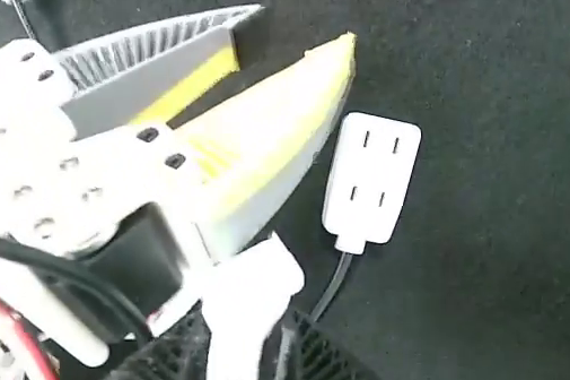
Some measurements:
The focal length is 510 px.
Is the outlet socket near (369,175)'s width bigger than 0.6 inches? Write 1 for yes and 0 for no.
1
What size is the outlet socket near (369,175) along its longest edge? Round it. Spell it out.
two inches
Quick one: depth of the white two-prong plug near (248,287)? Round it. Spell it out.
five inches
